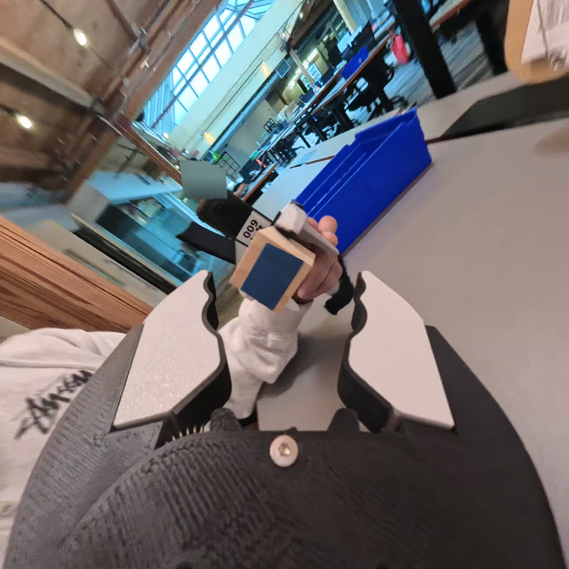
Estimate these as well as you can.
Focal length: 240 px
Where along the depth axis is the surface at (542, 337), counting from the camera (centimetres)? Around 18.9 centimetres
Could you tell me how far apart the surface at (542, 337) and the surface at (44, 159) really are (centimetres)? Around 588.3 centimetres
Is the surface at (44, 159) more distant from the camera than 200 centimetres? Yep
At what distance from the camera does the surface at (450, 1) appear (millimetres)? Around 1523 millimetres
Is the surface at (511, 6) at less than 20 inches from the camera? Yep
